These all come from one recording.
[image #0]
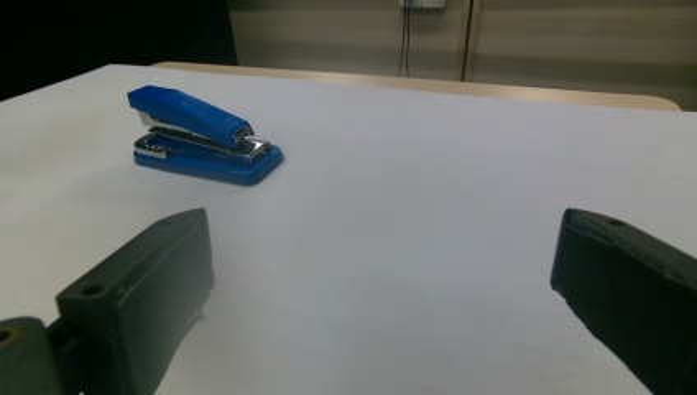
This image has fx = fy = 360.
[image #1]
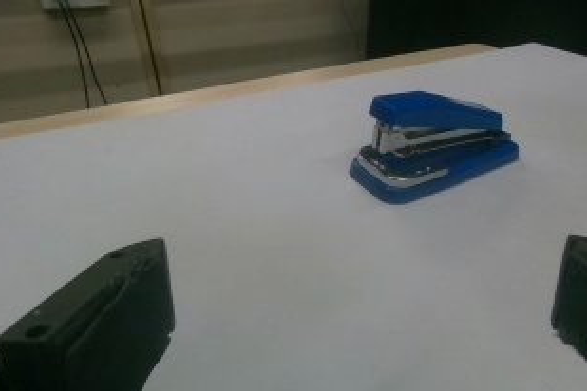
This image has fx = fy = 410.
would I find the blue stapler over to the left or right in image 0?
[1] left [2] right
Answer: 1
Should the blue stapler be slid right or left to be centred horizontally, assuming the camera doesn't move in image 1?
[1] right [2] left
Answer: 2
